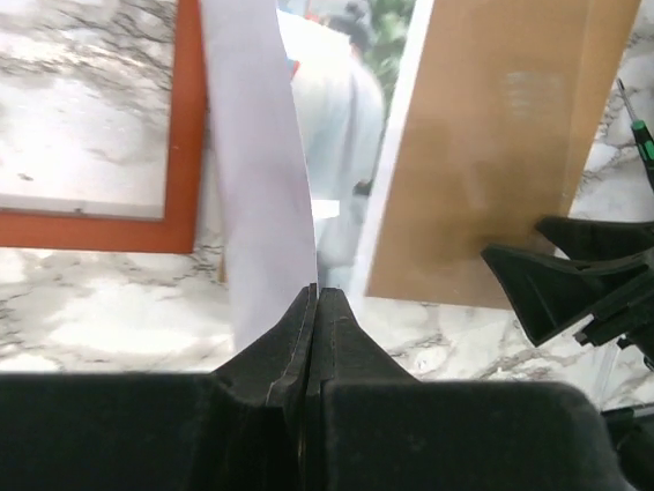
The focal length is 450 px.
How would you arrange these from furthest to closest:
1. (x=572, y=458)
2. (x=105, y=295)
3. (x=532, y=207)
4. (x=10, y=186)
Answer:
1. (x=532, y=207)
2. (x=105, y=295)
3. (x=10, y=186)
4. (x=572, y=458)

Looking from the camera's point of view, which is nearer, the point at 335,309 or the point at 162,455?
the point at 162,455

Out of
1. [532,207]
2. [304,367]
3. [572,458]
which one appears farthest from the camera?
[532,207]

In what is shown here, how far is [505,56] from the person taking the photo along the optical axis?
345 millimetres

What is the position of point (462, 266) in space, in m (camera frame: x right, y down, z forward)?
(0.119, 0.018, 0.391)

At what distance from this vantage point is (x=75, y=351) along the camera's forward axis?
310mm

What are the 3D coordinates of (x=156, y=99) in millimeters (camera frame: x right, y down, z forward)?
(-105, -90, 281)

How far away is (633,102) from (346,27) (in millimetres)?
290

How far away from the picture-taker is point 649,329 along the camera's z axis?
0.925 feet

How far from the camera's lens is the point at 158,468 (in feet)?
0.100

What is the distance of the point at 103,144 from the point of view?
279 mm

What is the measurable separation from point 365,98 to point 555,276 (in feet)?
0.587

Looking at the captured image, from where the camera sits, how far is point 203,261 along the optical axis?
12.59 inches

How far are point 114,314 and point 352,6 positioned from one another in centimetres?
26.3

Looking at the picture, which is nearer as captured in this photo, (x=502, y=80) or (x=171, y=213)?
(x=171, y=213)

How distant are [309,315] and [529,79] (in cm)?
33.3

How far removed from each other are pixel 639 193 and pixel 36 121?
1.687 ft

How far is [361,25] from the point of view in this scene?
11.97 inches

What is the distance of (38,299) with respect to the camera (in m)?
0.293

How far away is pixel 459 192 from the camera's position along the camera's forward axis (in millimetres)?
367

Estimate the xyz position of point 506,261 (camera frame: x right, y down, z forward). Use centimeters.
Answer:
(13.2, 1.2, 32.7)

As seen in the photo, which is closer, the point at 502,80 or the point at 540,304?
the point at 540,304
